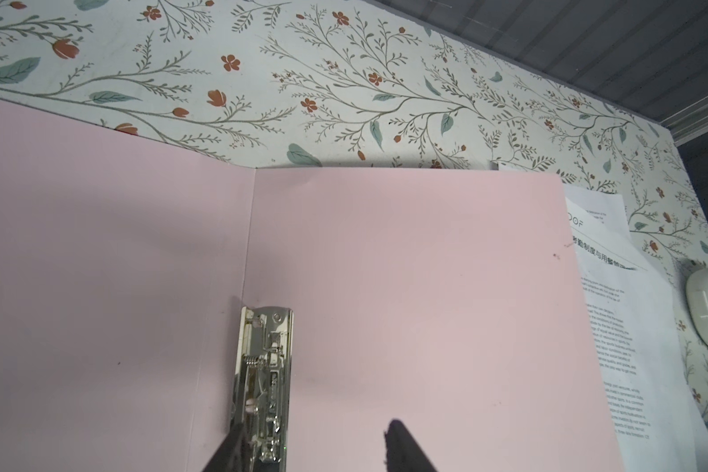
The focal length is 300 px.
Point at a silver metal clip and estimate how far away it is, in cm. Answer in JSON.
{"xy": [261, 379], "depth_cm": 18.2}
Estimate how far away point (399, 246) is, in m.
0.23
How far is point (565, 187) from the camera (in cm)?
36.3
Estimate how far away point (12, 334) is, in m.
0.16
